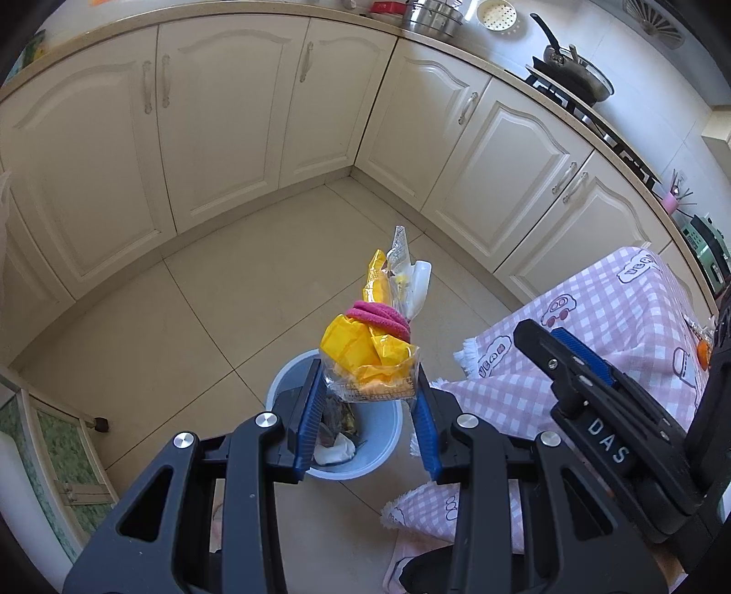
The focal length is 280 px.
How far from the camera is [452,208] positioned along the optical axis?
1079 mm

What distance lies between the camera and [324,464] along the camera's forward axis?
1.857ft

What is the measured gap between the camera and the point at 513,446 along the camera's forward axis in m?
0.067

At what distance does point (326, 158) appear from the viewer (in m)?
1.103

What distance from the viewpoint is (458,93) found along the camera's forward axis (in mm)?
773

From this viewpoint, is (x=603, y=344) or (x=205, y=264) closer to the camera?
(x=603, y=344)

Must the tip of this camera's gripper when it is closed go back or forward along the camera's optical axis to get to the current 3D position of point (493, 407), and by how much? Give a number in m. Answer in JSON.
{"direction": "forward", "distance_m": 0.163}

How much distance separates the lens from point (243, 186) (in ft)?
2.873

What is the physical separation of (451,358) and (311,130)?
96.3 cm

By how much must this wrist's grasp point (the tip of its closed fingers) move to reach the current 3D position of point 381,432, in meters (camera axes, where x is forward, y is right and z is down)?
(0.404, 0.034, 0.244)

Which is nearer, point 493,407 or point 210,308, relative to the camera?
point 493,407

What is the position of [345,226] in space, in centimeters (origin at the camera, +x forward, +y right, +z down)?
(112.3, -8.1, -28.6)

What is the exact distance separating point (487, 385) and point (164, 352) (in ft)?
2.614

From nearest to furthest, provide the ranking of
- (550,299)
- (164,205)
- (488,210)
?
(550,299)
(164,205)
(488,210)

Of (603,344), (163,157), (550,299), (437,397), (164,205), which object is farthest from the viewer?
(164,205)

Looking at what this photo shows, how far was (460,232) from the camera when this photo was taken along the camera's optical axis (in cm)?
111.9

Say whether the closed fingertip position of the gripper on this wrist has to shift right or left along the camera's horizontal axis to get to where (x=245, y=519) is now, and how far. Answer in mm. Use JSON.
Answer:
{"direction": "left", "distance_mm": 24}

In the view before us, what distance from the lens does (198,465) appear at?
58 millimetres

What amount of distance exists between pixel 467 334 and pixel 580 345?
2.921 feet

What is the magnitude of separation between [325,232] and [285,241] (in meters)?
0.162

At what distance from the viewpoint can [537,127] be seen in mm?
668

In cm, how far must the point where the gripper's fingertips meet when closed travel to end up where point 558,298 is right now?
35.6

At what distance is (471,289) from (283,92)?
1026 mm

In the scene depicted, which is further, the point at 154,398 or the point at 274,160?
the point at 274,160

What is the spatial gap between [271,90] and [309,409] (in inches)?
35.00

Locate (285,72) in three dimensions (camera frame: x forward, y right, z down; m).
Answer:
(0.615, -0.235, -0.664)

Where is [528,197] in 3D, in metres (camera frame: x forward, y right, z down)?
(0.833, 0.577, -0.354)
